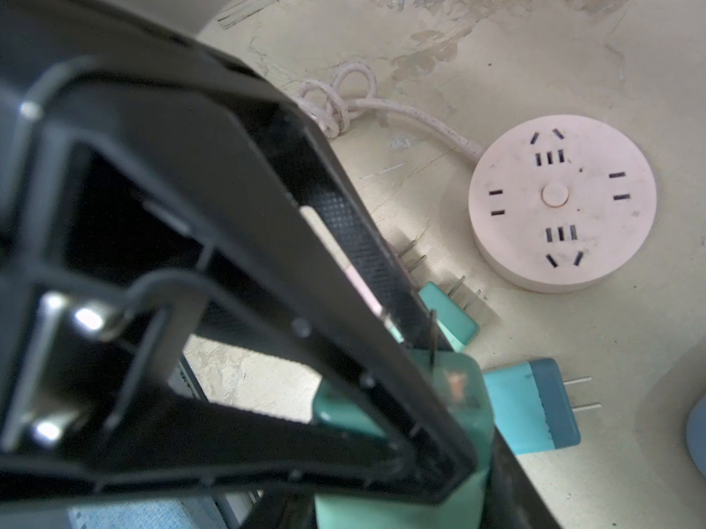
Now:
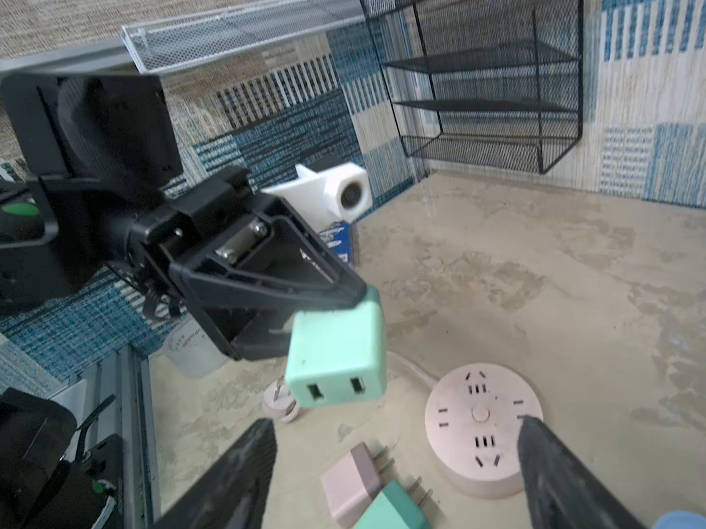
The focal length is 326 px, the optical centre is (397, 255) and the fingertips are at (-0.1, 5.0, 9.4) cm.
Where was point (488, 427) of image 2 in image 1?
[567, 213]
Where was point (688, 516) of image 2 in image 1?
out of view
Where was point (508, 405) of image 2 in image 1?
[601, 180]
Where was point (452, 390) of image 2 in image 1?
[510, 162]
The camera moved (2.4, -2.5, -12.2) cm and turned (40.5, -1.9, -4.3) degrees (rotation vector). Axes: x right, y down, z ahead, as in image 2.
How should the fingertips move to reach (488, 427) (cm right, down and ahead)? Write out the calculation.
In image 1: (567, 213)
Lens distortion: small
Corrected for the turn = (567, 213) rotated by (-40.5, 1.9, 4.3) degrees = (611, 488)
Shift in x = 611 - 488 = 123 px
Pixels from centre = 611 - 397 = 214 px
Depth = (focal length * move right - pixels from centre * move ahead) / shift = (326 * 2.4 - 214 * (-12.2)) / 123 = (782.4 - (-2610.8)) / 123 = 3393.2 / 123 = 27.6 cm
Right of the camera ≈ 7.7 cm
Down from the camera ≈ 13.7 cm
Offset = (right, down, depth) - fingertips = (7.7, 13.7, 27.6) - (-0.1, 5.0, 9.4) = (7.8, 8.7, 18.2) cm
Between the fingers? no
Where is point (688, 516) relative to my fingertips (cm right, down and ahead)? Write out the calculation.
In image 1: out of view, so can't triangulate
Depth ≈ 19.9 cm
Right of the camera ≈ 17.9 cm
Down from the camera ≈ 15.0 cm
Offset = (right, down, depth) - fingertips = (17.9, 15.0, 19.9) - (-0.1, 5.0, 9.4) = (18.0, 10.0, 10.5) cm
Between the fingers? no
